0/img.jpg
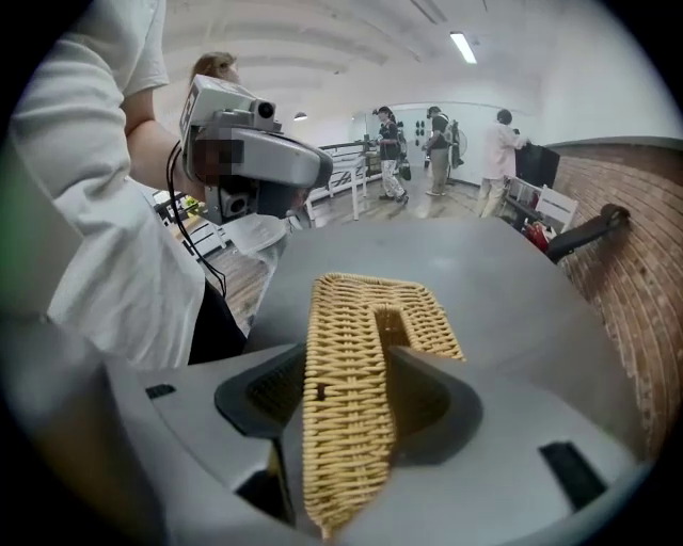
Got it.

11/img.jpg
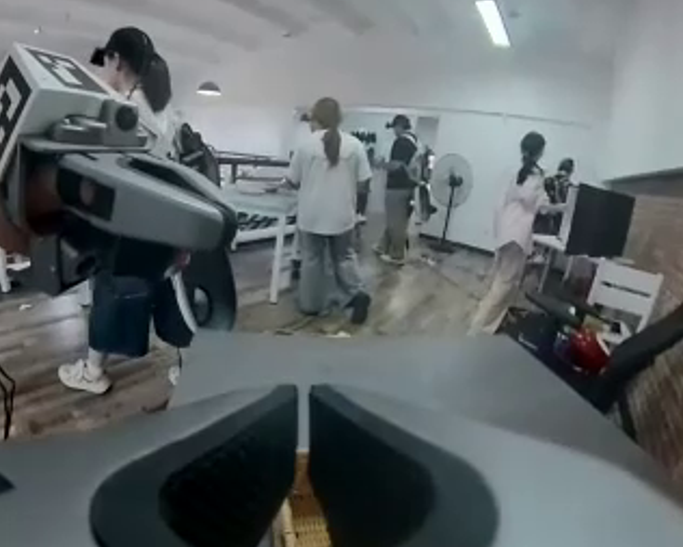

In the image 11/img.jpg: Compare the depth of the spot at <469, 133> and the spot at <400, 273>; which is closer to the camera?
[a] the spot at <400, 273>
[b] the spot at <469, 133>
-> a
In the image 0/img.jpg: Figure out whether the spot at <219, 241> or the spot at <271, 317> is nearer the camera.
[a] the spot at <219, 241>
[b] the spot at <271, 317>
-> b
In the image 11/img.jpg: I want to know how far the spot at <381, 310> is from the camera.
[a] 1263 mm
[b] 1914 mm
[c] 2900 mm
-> c
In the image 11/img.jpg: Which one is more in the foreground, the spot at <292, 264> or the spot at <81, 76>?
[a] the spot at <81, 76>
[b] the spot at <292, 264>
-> a
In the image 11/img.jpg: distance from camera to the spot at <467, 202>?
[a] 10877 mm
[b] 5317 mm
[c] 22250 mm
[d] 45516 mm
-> b
